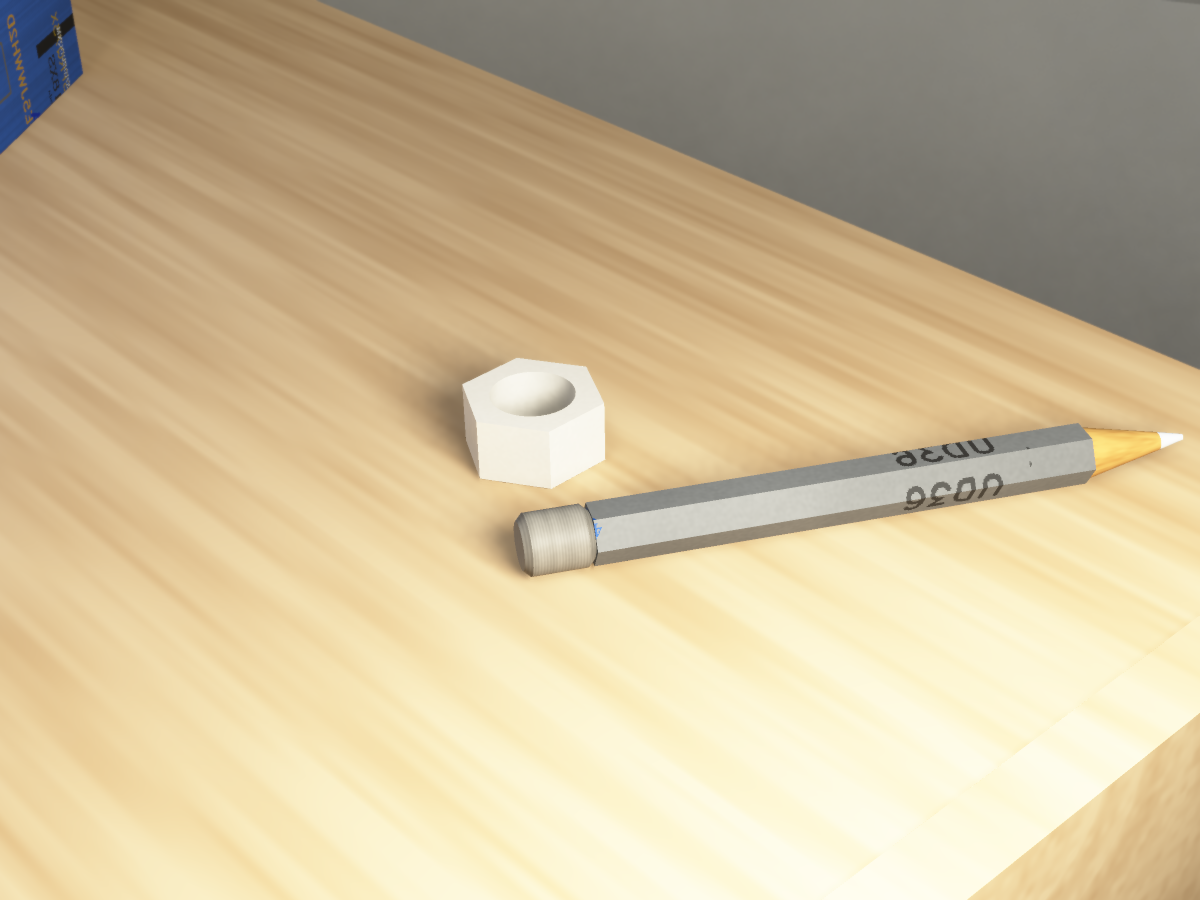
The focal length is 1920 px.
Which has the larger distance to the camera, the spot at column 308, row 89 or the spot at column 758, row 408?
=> spot at column 308, row 89
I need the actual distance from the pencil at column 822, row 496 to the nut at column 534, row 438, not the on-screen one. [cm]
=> 4.3
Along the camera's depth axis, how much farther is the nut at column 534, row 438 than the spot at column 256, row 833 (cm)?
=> 5.5
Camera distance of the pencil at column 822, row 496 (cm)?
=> 26.8
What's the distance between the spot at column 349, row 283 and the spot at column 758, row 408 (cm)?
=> 8.2
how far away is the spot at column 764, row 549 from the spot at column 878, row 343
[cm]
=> 6.2
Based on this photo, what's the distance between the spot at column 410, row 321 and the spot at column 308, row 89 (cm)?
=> 10.9
